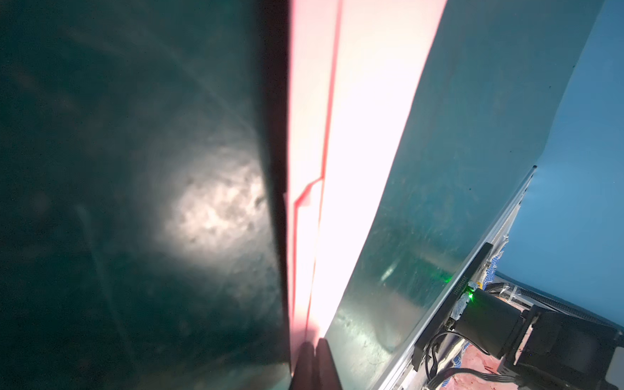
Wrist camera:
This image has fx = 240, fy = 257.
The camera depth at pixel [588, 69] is 30.8 cm.
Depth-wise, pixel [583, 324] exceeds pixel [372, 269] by 12.4 cm.
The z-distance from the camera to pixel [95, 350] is 4.1 cm.
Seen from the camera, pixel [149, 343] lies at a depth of 4.8 cm.
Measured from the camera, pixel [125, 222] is 3.8 cm away.
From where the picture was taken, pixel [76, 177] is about 3.2 cm away.
